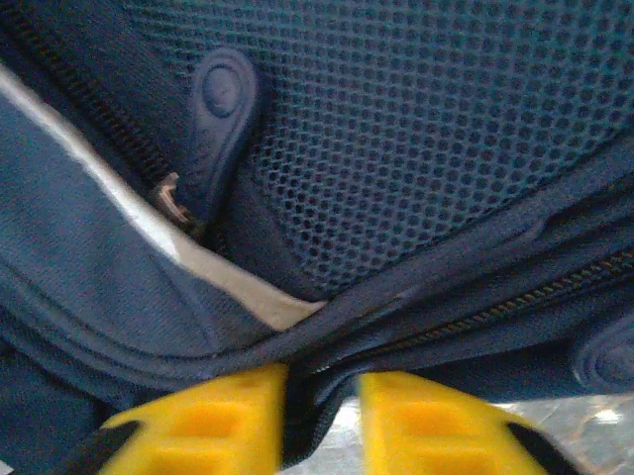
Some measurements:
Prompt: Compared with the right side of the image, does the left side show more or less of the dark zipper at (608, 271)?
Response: Less

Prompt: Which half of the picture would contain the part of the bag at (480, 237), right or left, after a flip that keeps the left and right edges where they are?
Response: Right

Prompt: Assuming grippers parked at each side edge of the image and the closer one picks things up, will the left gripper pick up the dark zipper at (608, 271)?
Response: No

